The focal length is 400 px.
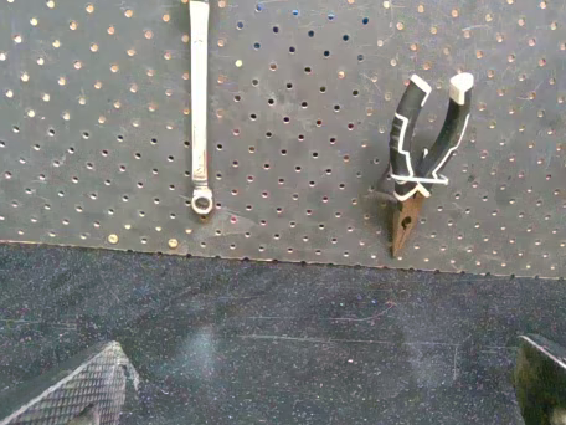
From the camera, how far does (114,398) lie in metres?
0.093

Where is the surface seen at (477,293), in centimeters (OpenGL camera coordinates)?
(17.9, -7.5, -35.9)

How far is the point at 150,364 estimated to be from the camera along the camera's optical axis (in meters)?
0.271

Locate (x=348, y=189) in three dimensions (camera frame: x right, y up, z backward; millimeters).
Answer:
(57, 20, -344)

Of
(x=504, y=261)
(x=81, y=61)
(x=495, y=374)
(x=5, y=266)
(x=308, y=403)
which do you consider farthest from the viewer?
(x=504, y=261)

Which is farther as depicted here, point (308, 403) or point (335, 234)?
point (335, 234)

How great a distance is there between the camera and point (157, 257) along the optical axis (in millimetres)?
368

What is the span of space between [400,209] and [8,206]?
1.093 ft

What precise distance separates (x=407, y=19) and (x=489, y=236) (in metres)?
0.206

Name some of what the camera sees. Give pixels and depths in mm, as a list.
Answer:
- wrench (199, 102): 310 mm

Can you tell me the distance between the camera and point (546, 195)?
342 millimetres

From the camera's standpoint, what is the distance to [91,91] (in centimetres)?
31.4

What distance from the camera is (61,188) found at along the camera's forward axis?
34.8cm

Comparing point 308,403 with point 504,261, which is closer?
point 308,403

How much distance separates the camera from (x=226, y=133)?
1.069 feet

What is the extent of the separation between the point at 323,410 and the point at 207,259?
174 millimetres

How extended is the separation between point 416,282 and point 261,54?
24.0 cm

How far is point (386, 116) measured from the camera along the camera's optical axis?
315 millimetres
